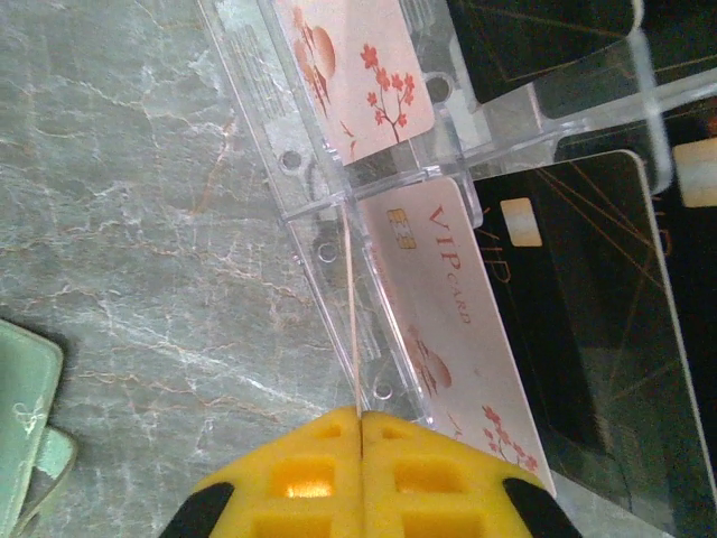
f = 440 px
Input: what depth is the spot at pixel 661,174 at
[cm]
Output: 7.3 centimeters.
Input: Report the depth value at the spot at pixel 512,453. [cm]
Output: 11.6 centimeters.
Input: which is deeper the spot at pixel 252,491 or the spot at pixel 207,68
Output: The spot at pixel 207,68.
